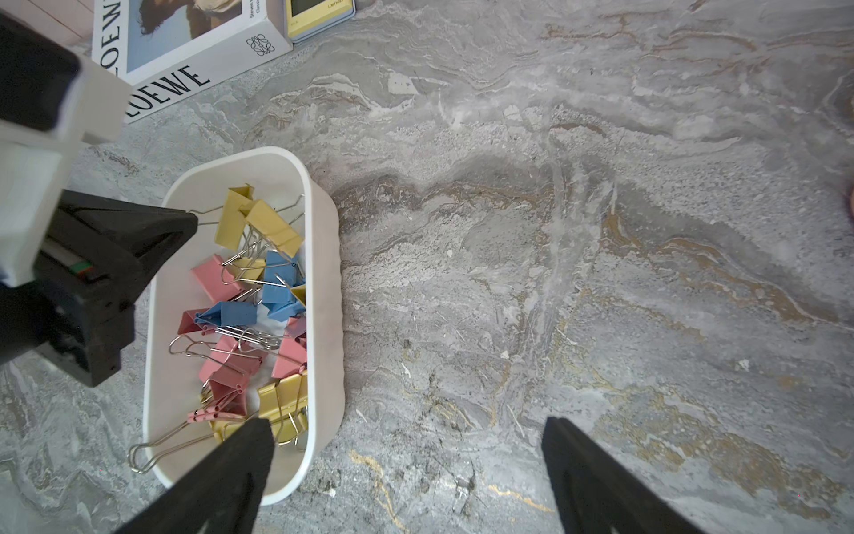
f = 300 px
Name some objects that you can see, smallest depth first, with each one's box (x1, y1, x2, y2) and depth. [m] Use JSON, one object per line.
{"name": "pink binder clip", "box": [187, 381, 246, 423], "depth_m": 0.246}
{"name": "yellow binder clip", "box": [258, 372, 308, 445], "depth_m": 0.250}
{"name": "blue binder clip", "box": [195, 301, 257, 327], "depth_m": 0.261}
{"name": "pink binder clip", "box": [199, 335, 266, 392], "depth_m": 0.261}
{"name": "pink binder clip", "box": [177, 308, 215, 335], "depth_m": 0.265}
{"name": "white plastic bin", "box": [143, 147, 344, 505], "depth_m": 0.265}
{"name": "yellow binder clip", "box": [209, 420, 244, 444], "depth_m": 0.265}
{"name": "yellow binder clip", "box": [243, 200, 303, 258], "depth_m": 0.267}
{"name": "pink binder clip", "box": [284, 316, 307, 339], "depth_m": 0.267}
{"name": "pink binder clip", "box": [272, 337, 307, 379], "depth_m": 0.268}
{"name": "blue binder clip", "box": [262, 251, 301, 305], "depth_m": 0.271}
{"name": "yellow binder clip", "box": [214, 185, 254, 250], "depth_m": 0.275}
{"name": "blue binder clip", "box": [265, 298, 306, 322], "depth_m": 0.278}
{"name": "pink binder clip", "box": [192, 255, 245, 304], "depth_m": 0.283}
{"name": "yellow binder clip", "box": [226, 257, 266, 281], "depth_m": 0.289}

